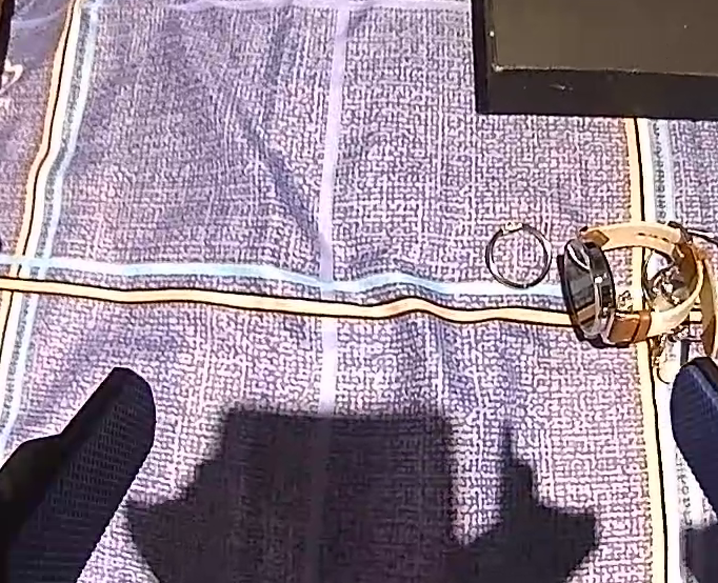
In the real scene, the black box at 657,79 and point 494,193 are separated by 93 millimeters, point to point.
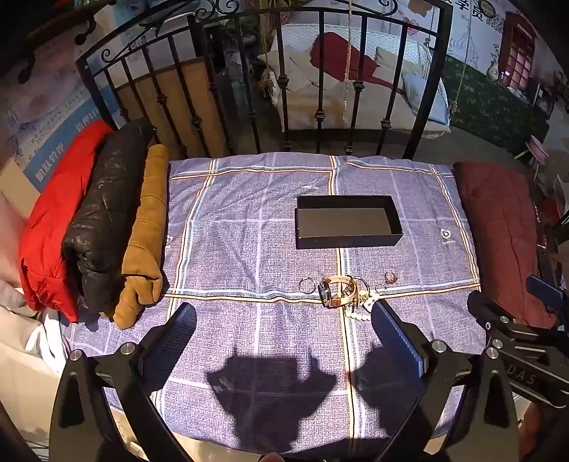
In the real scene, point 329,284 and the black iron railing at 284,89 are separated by 577 millimeters, point to point.
